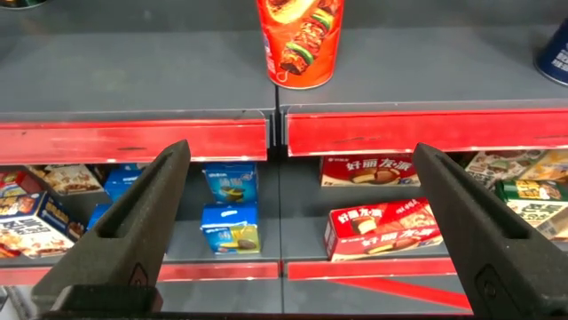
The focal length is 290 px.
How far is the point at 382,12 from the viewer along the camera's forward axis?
38.5cm

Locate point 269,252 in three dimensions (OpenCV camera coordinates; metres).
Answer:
(-0.027, 0.195, 0.612)

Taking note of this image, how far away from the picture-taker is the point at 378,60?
323 millimetres

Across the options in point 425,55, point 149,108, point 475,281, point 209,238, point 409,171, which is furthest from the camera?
point 409,171

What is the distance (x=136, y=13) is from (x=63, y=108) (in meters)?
0.186

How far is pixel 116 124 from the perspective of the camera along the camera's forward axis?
0.267 metres

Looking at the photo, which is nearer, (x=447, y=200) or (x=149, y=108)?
(x=447, y=200)

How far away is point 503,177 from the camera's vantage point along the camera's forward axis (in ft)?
2.123

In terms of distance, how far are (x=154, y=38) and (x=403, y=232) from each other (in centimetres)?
51.0

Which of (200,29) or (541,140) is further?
(200,29)

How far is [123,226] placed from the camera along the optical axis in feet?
0.269

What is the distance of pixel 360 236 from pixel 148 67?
1.409ft

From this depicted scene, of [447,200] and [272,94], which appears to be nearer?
[447,200]

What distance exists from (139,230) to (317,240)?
1.904 ft

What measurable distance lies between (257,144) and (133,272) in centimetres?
22.1

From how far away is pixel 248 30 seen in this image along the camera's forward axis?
0.361 metres

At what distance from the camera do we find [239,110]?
281mm

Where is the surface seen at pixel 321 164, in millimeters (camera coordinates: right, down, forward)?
(90, 10, 662)

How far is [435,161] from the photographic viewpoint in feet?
0.361

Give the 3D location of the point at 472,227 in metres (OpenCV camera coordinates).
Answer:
(0.056, 0.020, 0.085)

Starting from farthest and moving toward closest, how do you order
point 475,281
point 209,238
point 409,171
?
1. point 409,171
2. point 209,238
3. point 475,281

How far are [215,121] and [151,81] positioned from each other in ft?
0.291

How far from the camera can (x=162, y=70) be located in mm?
311
